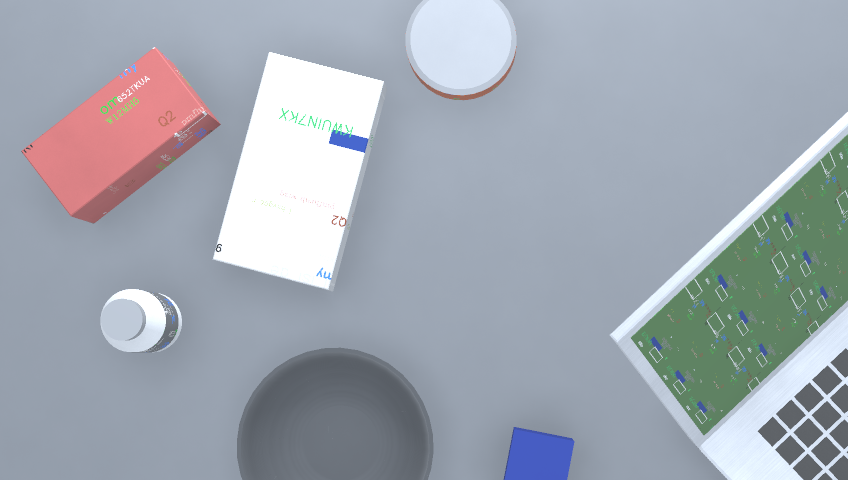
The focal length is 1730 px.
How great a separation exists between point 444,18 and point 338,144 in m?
0.13

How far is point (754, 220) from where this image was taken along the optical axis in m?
1.15

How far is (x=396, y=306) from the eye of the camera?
4.408 ft

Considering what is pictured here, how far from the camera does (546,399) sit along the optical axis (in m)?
1.33

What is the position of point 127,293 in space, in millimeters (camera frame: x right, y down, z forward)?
(-217, 39, 1268)

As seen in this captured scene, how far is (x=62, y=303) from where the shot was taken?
135.5cm

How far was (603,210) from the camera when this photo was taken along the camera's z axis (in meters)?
1.34

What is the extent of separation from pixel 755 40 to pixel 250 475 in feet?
1.68

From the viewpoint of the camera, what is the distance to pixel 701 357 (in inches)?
48.24

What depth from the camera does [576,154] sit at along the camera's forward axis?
4.415 feet

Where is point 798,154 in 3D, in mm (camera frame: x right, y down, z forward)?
(289, -66, 1339)

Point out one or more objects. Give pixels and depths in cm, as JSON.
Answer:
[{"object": "bottle", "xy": [140, 321], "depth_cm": 123.9}]

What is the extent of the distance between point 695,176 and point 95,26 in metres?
0.48

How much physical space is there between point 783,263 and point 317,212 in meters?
0.35

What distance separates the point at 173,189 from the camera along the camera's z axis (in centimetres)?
135.7
